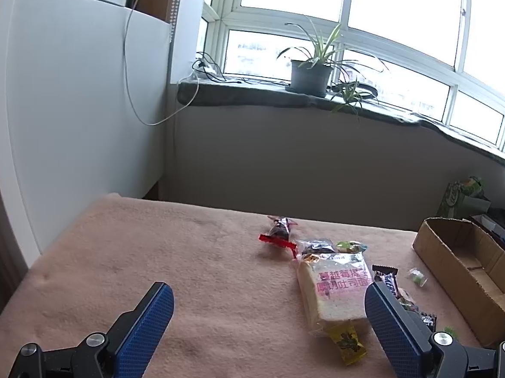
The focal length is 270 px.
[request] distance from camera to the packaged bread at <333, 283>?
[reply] It's roughly 299 mm from the lens.
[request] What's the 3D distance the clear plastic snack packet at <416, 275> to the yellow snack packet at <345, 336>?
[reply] Approximately 199 mm.
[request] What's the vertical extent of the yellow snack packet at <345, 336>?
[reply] I'd say 27 mm.
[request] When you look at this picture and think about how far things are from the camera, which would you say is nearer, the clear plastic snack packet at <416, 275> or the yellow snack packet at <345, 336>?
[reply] Closer: the yellow snack packet
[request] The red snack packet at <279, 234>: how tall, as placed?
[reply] Its top is 33 mm up.
